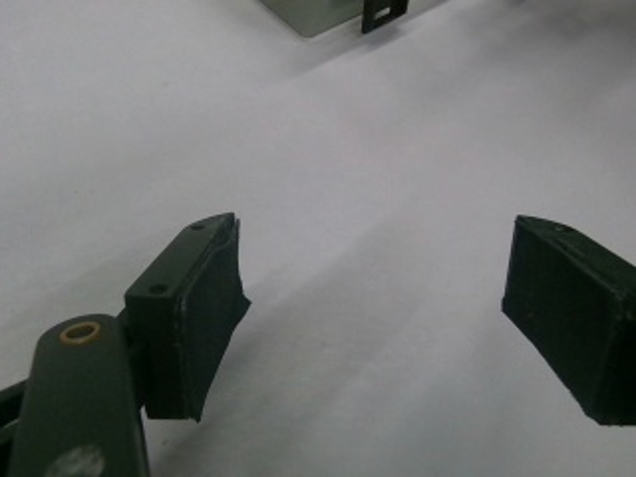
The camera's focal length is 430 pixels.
<question>If you stretched a string from point [420, 396] straight to point [623, 181], how long would it be in millimeters?</question>
<answer>136 millimeters.</answer>
<question>For this photo, is point [144, 126] or point [420, 396] closer to the camera?</question>
<answer>Point [420, 396].</answer>
<question>distance from camera to point [573, 452] in millimeters?</question>
<answer>121 millimeters.</answer>
